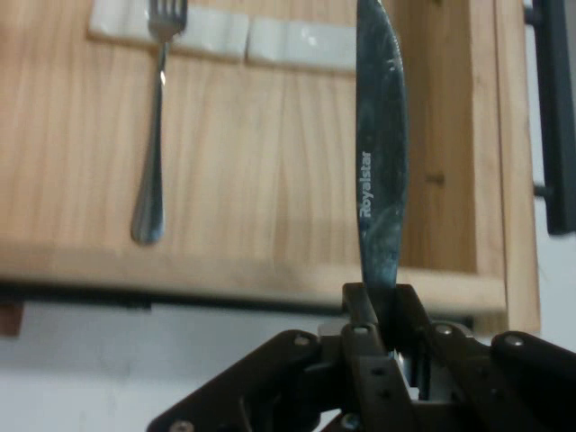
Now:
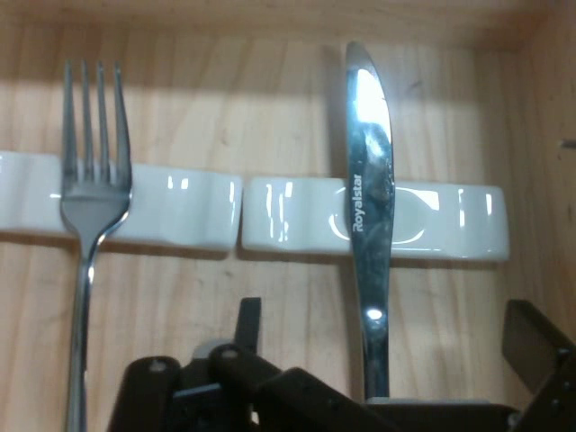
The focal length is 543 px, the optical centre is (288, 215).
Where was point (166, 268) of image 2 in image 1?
[204, 67]
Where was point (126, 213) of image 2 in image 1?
[184, 32]
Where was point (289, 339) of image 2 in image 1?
[271, 110]
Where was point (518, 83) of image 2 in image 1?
out of view
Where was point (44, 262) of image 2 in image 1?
[137, 58]
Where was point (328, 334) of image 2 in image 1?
[294, 109]
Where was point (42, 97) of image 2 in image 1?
out of view
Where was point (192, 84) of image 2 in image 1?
out of view
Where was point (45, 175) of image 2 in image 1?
[140, 8]
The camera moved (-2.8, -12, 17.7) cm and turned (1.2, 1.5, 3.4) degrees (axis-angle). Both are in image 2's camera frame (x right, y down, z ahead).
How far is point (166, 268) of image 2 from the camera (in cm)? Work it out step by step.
In image 1: (204, 67)
Lens distortion: small
Without the rotation = (204, 67) rotated by (-1.2, -1.5, -3.4) degrees = (182, 84)
Disparity in y = 84 − 268 = -184 px
Pixels from centre = 84 − 215 = -131 px
Depth = (focal length × move down − pixels from centre × move ahead) ÷ disparity = (543 × (-12) − (-131) × 17.7) ÷ (-184) = (-6516 − (-2318.7)) ÷ (-184) = -4197.3 ÷ (-184) = 22.8 cm
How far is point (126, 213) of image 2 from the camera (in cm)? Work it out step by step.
In image 1: (184, 32)
Lens distortion: small
Without the rotation = (184, 32) rotated by (-1.2, -1.5, -3.4) degrees = (160, 50)
Disparity in y = 50 − 213 = -163 px
Pixels from centre = 50 − 215 = -165 px
Depth = (focal length × move down − pixels from centre × move ahead) ÷ disparity = (543 × (-12) − (-165) × 17.7) ÷ (-163) = (-6516 − (-2920.5)) ÷ (-163) = -3595.5 ÷ (-163) = 22.1 cm
